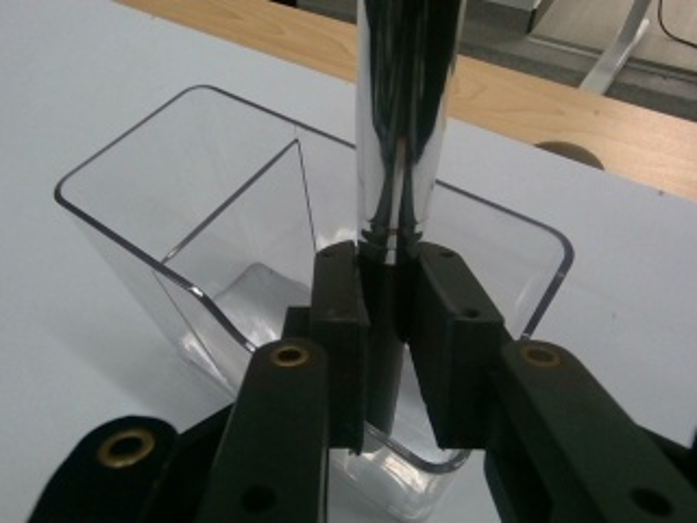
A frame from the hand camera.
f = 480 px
Tell me how far it is between the spot at (x=327, y=53) and the shiny brush handle @ (x=401, y=131). Answer: roughly 0.343 metres
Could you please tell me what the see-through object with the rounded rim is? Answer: It is a clear plastic container with a divider inside.
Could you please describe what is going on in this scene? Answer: A black gripper is holding an upright object with a shiny, silvery upper part and a dark lower part. Below it, a clear container with a divider stands on a pale surface, with a strip of light wood visible behind.
